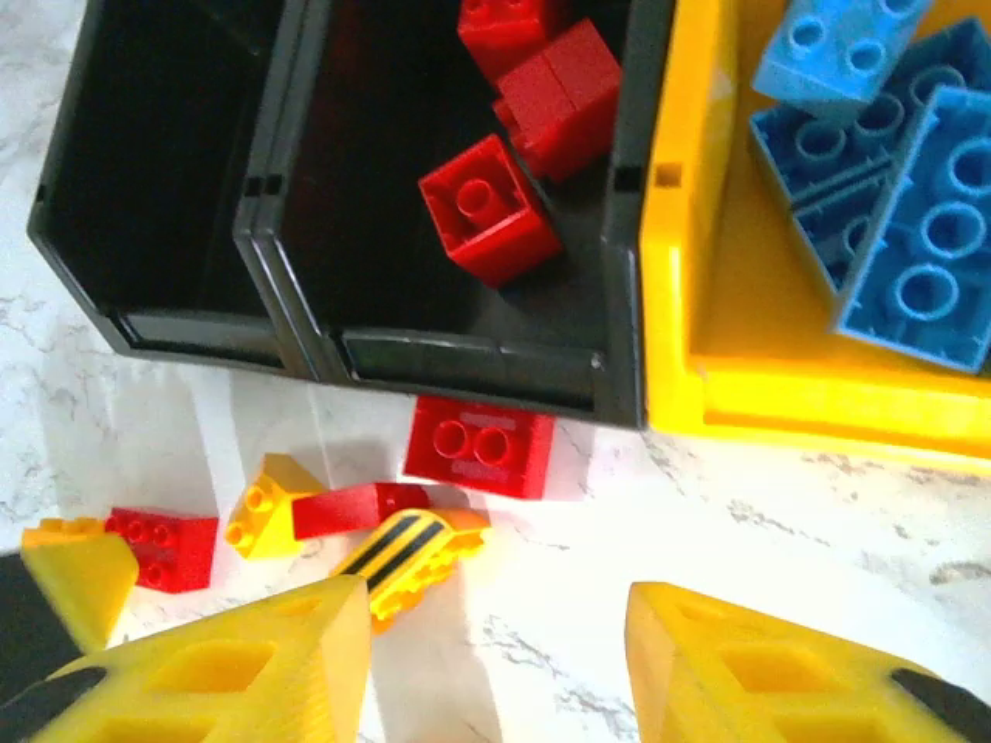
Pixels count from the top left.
A crop window starts centred on the image; to move it farther from the red lego near x=171, y=542, should it slide right or left?
Answer: right
Pushing the red lego near x=171, y=542 from its left side in the image, would it travel toward the edge or the middle of the photo?
Answer: the middle
Left or right: which direction should I push the yellow bin near x=748, y=364 to widen its gap from the photo's centre line?
Answer: right
